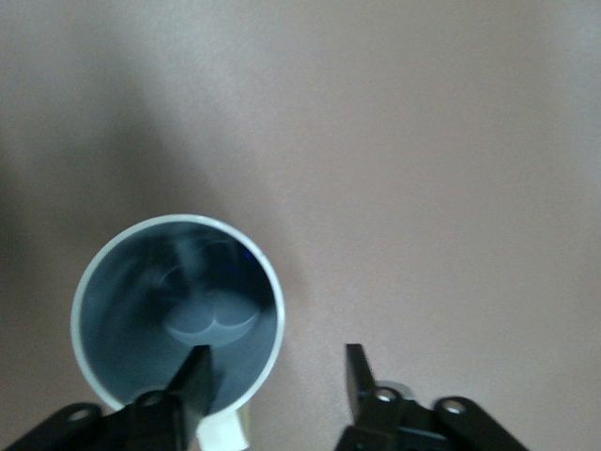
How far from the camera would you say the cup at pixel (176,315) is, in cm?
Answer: 21.7 cm from the camera.
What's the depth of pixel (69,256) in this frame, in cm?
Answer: Looks like 21.9 cm.
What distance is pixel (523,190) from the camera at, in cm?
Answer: Close to 25.5 cm.
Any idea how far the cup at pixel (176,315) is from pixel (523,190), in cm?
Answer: Just about 24.8 cm.
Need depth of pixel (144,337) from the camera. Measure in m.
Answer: Somewhere near 0.187 m.
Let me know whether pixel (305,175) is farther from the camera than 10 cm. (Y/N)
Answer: Y
